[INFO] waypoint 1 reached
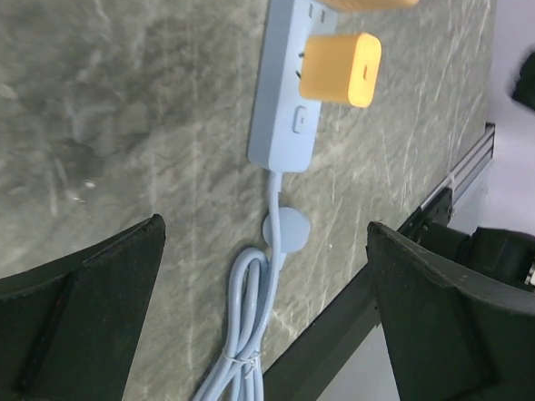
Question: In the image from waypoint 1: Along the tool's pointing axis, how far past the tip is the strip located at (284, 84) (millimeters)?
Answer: approximately 119 mm

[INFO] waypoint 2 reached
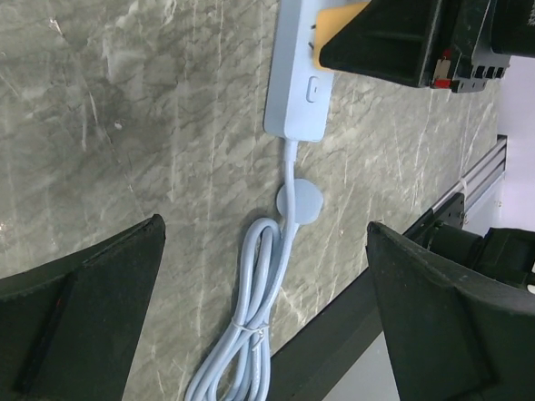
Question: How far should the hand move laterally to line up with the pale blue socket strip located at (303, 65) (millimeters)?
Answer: 21 mm to the right

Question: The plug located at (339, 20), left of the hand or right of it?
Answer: right

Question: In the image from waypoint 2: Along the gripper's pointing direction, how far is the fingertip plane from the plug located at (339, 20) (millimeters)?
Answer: approximately 150 mm

